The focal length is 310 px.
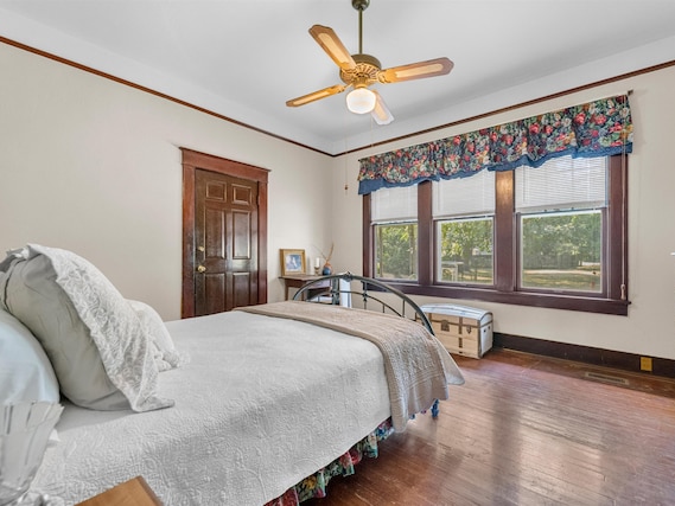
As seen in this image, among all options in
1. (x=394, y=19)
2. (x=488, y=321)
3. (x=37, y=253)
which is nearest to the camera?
(x=37, y=253)

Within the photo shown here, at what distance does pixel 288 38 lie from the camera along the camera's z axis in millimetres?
2623

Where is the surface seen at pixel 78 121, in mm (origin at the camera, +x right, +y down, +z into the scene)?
(-2195, -1122, 2784)

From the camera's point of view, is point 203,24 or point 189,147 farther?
point 189,147

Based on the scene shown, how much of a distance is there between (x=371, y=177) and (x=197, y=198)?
2325mm

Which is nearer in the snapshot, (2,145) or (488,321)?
(2,145)

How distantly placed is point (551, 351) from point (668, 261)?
1.27 metres

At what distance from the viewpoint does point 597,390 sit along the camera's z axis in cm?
238

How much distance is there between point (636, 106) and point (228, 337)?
3.80 metres

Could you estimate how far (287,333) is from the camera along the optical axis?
1.76 metres

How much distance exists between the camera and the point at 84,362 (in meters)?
0.91

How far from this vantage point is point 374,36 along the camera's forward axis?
2.55 m

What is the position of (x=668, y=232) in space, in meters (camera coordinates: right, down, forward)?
(2.80, -0.17, 2.53)

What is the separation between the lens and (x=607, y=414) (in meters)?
2.04

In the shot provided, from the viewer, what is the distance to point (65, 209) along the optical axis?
272 cm

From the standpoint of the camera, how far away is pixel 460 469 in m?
1.57

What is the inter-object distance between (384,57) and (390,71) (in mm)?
891

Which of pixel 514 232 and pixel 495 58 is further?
pixel 514 232

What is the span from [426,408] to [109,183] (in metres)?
3.19

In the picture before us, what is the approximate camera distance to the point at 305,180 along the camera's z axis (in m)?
4.67

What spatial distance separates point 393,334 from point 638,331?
8.46ft

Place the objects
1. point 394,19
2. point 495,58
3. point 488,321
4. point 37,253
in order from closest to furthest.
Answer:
1. point 37,253
2. point 394,19
3. point 495,58
4. point 488,321

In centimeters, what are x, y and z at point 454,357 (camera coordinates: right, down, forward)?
(127, 112, 331)
